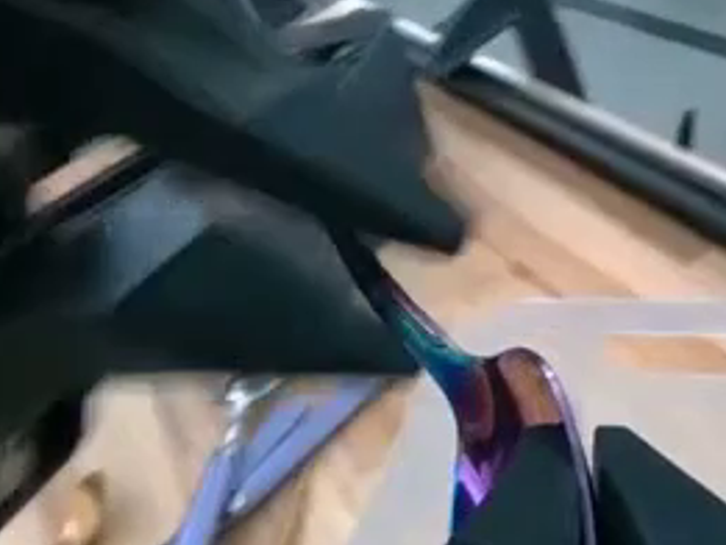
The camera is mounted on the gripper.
Between point (210, 37) and point (282, 396), what's closest to the camera? Point (210, 37) is the nearer one.
Between point (521, 84) and point (357, 168), what's closest to the camera? Point (357, 168) is the nearer one.
Between point (109, 54) and point (6, 360), what's closest to the camera? Point (109, 54) is the nearer one.
what depth is point (51, 68) at
No need to be exact. Maybe 137 mm.
how far apart point (51, 68) and point (6, 360)
No need to be exact. roughly 53 mm
distance from point (521, 84) to point (357, 168)? No need to be exact. 417 mm or so.
